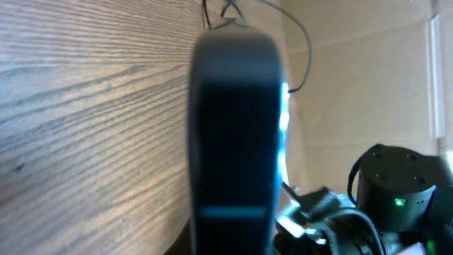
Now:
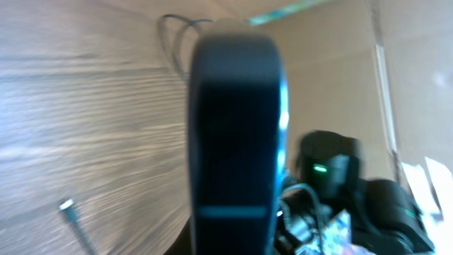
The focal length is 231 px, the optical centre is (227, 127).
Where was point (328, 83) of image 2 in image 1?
[368, 61]
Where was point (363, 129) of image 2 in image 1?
[406, 111]
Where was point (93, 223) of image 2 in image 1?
out of view
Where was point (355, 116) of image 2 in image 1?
[398, 97]
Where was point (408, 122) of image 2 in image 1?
out of view
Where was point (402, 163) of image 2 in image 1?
[448, 147]
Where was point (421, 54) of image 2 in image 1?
out of view
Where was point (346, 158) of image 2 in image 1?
moved
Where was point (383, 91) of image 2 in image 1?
[434, 68]
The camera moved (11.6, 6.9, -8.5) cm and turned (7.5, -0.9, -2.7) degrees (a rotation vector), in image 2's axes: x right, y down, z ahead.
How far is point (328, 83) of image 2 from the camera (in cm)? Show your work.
Match in image 1: (368, 61)
Lens distortion: small
Corrected for the turn = (368, 61) rotated by (-7.5, 0.9, 2.7) degrees = (371, 99)
Disparity in x = 371 - 328 = 43 px
Pixels from centre = 371 - 227 = 144 px
Depth = (focal length * move right - pixels from centre * move ahead) / disparity = (231 * 11.6 - 144 * (-8.5)) / 43 = (2679.6 - (-1224)) / 43 = 3903.6 / 43 = 90.8 cm
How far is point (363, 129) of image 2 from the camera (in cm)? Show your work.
Match in image 1: (406, 111)
Lens distortion: small
Corrected for the turn = (406, 111) rotated by (-7.5, 0.9, 2.7) degrees = (412, 150)
Disparity in x = 412 - 363 = 49 px
Pixels from centre = 412 - 227 = 185 px
Depth = (focal length * move right - pixels from centre * move ahead) / disparity = (231 * 11.6 - 185 * (-8.5)) / 49 = (2679.6 - (-1572.5)) / 49 = 4252.1 / 49 = 86.8 cm
